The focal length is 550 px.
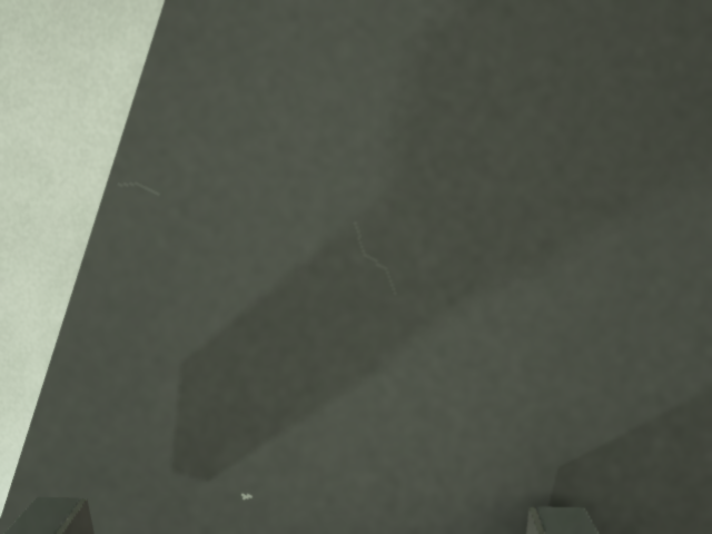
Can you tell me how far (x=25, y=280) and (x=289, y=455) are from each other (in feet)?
0.16

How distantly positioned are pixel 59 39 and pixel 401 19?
4.9 cm

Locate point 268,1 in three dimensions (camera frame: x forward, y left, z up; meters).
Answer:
(0.071, 0.011, 0.034)

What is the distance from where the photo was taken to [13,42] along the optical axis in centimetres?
8.0

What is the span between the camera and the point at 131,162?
0.259 ft

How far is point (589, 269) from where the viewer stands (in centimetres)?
6.8

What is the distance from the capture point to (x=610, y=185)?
66 millimetres

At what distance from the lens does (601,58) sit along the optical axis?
6.4 centimetres

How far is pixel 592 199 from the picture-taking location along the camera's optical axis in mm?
67

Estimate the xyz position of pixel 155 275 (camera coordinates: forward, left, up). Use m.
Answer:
(0.081, 0.029, -0.001)

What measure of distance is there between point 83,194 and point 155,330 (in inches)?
0.90

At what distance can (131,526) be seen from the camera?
89 mm

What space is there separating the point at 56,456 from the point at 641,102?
0.10 metres

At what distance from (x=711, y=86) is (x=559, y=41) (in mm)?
18

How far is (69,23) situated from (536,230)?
0.07 meters

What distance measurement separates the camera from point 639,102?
6.4cm

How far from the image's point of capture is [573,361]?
7.0cm

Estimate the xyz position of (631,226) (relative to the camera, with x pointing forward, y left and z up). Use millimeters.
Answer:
(66, -33, 5)

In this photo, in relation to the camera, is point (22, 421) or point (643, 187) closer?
point (643, 187)
